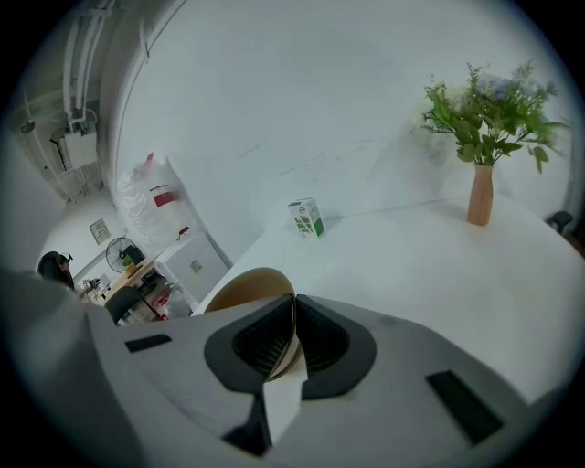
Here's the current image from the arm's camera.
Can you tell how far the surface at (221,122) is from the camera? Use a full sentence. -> The camera sees the surface at (221,122) at a depth of 0.380 m.
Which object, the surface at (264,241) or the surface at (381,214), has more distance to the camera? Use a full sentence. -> Of the surface at (264,241) and the surface at (381,214), the more remote from the camera is the surface at (264,241).
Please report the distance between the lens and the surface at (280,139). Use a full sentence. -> The estimated depth of the surface at (280,139) from the camera is 0.366 m.
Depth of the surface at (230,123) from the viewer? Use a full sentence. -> Relative to the camera, the surface at (230,123) sits at a depth of 0.377 m.
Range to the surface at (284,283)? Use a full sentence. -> The distance between the camera and the surface at (284,283) comes out to 0.127 m.
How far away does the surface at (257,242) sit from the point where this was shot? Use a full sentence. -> The distance from the camera to the surface at (257,242) is 0.495 m.
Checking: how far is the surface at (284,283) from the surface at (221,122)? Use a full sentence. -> Measured in 3D, the distance from the surface at (284,283) to the surface at (221,122) is 0.561 m.
